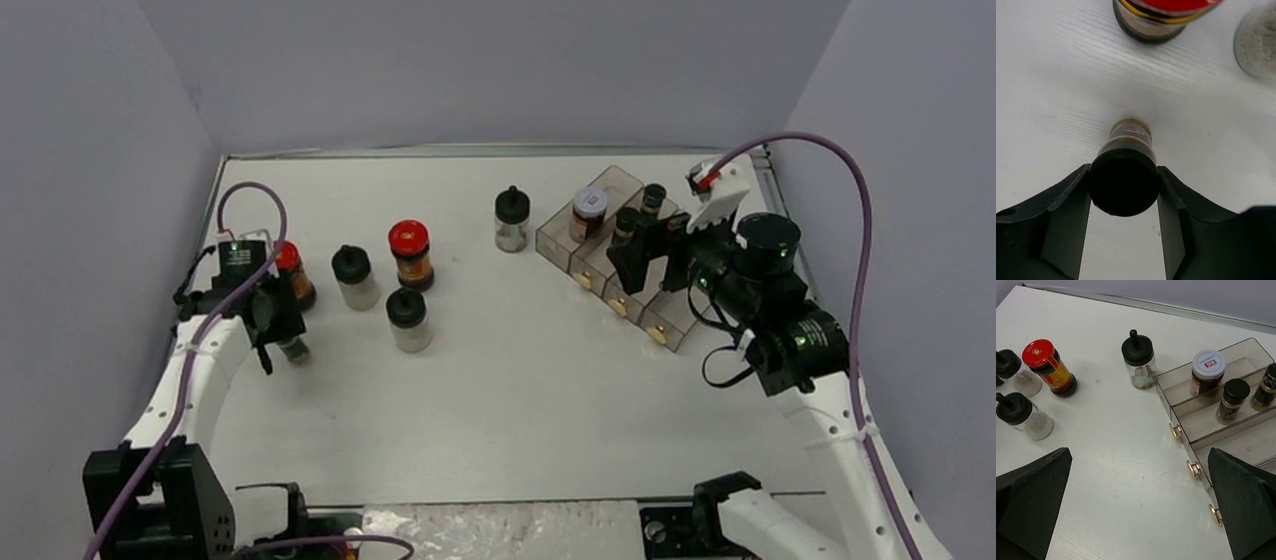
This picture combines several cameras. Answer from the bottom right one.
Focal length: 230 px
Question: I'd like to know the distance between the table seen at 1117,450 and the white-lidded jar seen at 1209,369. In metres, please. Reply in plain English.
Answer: Around 0.237m, point to point.

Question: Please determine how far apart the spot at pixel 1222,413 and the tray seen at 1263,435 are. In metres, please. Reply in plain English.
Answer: Best guess: 0.090m.

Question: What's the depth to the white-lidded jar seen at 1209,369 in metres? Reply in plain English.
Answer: 0.410m.

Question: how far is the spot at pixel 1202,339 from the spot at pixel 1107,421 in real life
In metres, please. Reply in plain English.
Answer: They're about 0.311m apart.

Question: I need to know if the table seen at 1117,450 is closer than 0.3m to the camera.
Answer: No.

